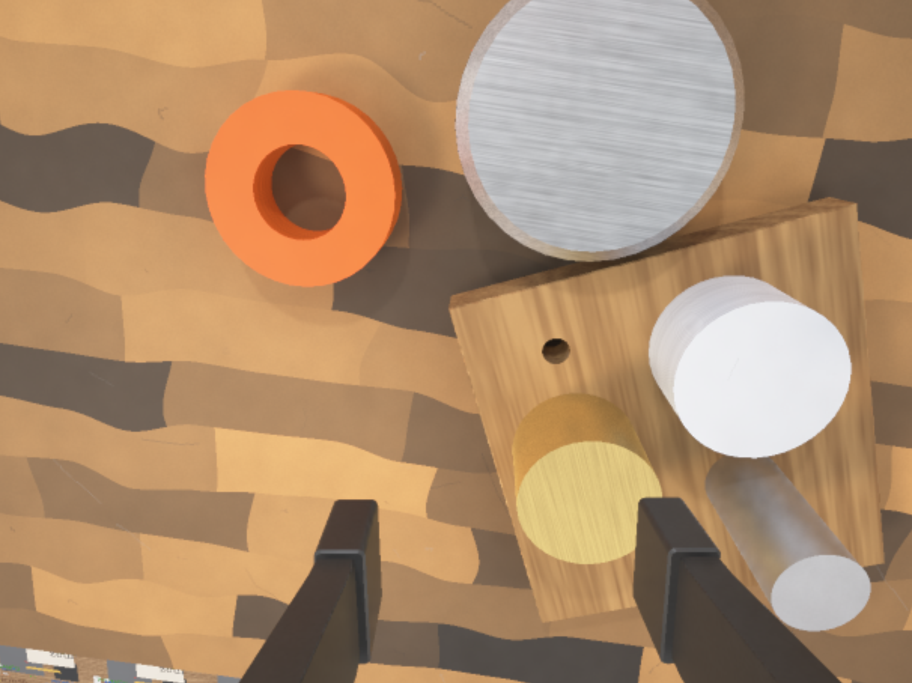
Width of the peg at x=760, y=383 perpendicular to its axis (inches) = 2.1
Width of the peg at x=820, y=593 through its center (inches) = 1.1
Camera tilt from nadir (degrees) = 20
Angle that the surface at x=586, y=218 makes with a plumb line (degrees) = 90
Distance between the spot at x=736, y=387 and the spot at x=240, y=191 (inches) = 6.8
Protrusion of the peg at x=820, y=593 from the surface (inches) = 2.3
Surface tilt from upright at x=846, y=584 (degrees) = 90
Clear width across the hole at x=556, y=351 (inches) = 0.4
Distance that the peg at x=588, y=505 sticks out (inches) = 1.4
